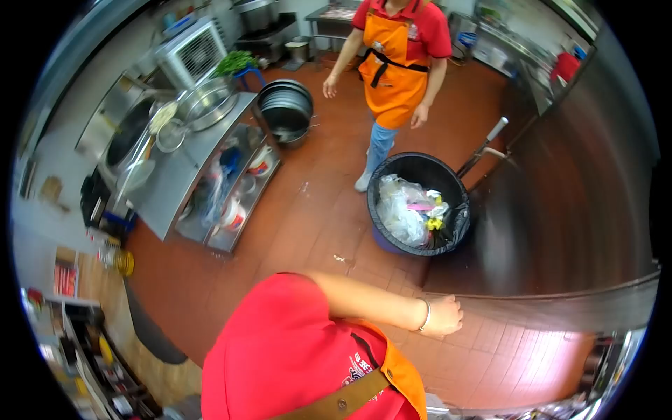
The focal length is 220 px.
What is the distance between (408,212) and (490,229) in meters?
0.46

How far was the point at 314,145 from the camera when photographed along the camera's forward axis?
5.638ft

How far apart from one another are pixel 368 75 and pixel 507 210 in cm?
98.1

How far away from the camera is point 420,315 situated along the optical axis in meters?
0.31

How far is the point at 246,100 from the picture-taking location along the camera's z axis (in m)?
1.09

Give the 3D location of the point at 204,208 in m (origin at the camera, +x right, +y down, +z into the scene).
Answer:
(-0.796, -0.023, 1.106)

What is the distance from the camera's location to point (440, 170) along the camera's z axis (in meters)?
1.03

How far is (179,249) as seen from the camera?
144.6 centimetres

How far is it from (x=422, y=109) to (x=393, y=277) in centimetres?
104.5

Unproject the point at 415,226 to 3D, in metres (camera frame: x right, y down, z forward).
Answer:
(0.386, 0.069, 1.033)

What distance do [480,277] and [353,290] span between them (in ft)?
3.22

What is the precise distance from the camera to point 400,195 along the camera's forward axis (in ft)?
3.57

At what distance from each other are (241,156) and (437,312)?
4.604 feet

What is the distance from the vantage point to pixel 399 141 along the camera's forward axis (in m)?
1.55

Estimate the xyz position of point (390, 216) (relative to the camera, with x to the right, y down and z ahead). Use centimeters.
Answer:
(27.1, 2.4, 109.7)

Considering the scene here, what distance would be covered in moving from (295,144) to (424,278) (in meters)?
1.41

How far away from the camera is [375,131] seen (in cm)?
113.0

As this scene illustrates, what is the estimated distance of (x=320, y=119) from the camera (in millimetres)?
1768
